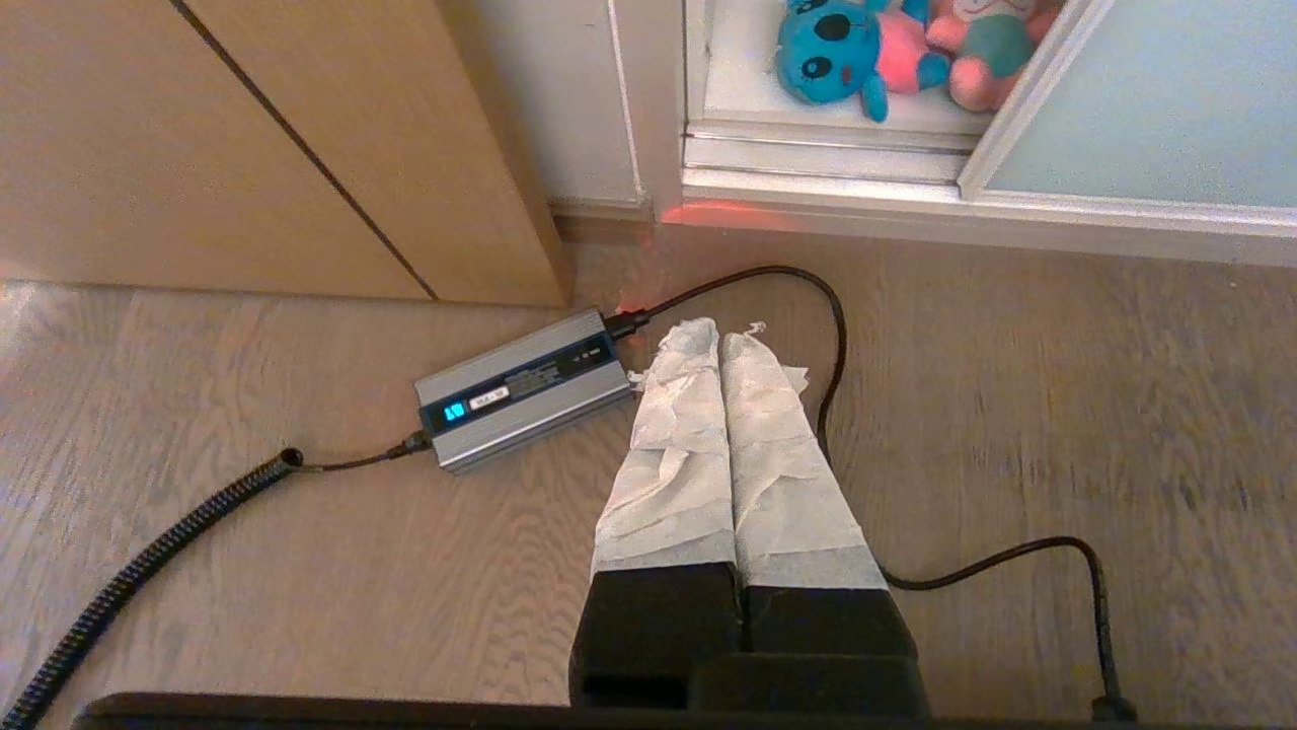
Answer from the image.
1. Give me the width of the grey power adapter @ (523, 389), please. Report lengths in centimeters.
10.8
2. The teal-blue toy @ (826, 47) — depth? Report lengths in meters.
0.712
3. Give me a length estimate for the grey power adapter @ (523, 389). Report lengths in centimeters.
22.0
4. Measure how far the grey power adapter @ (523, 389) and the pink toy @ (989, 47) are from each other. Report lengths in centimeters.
62.5
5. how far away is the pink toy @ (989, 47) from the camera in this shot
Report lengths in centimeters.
70.9
